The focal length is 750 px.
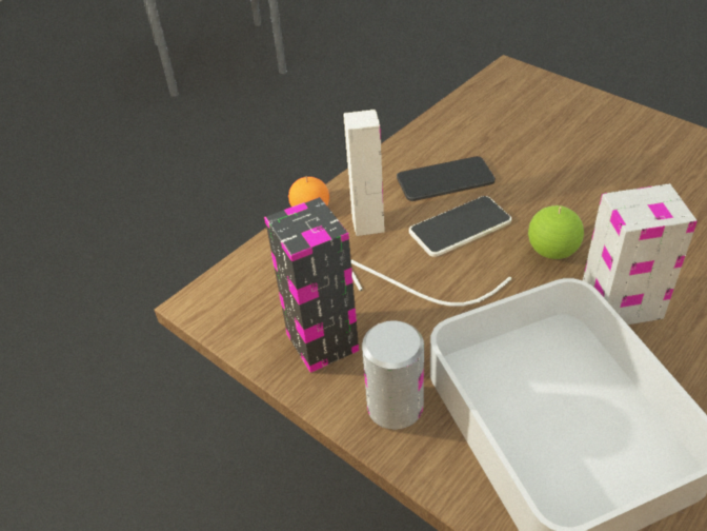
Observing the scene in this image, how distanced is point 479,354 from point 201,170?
152.9cm

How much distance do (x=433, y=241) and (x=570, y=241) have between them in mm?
193

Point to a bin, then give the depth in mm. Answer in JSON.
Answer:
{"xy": [572, 412], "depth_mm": 861}

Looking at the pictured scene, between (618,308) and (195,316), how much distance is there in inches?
21.62

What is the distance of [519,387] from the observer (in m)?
0.892

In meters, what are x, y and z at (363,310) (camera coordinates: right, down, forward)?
(0.013, 0.060, 1.000)

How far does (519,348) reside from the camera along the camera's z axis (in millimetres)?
934

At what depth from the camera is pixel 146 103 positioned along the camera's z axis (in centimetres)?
255.4

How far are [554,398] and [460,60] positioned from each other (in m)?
1.987

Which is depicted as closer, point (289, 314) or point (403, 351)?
point (403, 351)

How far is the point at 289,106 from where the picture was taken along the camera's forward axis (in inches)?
98.19

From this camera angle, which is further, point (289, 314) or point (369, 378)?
point (289, 314)

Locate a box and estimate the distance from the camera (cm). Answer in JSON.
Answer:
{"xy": [365, 171], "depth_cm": 102.3}

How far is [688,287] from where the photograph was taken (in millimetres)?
992

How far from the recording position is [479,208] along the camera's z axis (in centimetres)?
112.0

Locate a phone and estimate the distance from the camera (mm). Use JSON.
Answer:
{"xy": [445, 178], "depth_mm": 1175}

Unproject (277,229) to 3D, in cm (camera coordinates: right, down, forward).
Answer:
(-8.3, -3.9, 82.0)

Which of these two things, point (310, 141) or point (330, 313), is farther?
point (310, 141)

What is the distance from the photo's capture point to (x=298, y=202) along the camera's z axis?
110.7 centimetres

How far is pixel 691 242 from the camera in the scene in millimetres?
1052
